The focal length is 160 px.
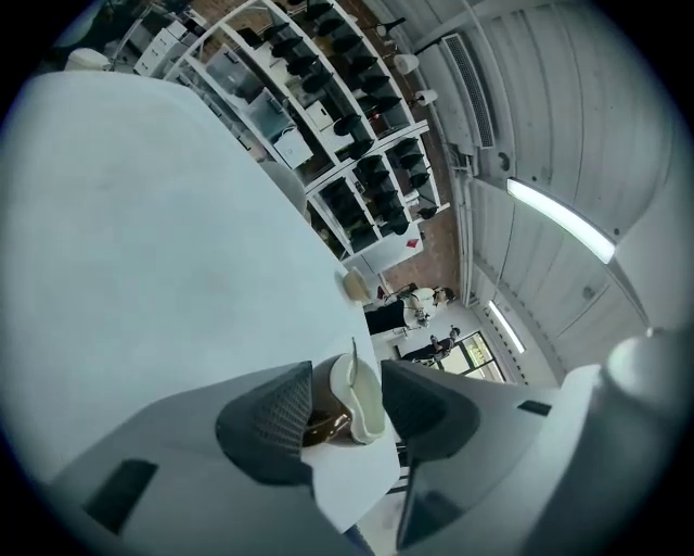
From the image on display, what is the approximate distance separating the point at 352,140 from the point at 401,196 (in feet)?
2.811

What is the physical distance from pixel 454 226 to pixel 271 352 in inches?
157.44

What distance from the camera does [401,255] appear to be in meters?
2.568

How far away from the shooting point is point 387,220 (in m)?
2.027

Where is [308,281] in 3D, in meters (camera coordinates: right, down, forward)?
(-0.074, 0.005, 0.315)

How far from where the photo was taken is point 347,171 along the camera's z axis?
1592 mm

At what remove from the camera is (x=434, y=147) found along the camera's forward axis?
203.0 centimetres

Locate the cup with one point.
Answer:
(368, 396)

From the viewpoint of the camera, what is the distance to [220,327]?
0.125 metres

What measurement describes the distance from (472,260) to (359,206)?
2950 mm

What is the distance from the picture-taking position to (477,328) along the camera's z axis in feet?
13.273

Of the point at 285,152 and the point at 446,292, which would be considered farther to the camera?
the point at 446,292

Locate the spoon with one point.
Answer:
[355,366]

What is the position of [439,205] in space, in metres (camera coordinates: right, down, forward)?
(1.281, -1.010, 1.980)

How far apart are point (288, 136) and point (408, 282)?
3.937 metres

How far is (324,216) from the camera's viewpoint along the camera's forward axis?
1.953 metres

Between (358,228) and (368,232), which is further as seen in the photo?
(368,232)

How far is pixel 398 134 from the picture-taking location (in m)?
1.356

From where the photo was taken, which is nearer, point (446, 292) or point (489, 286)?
point (446, 292)
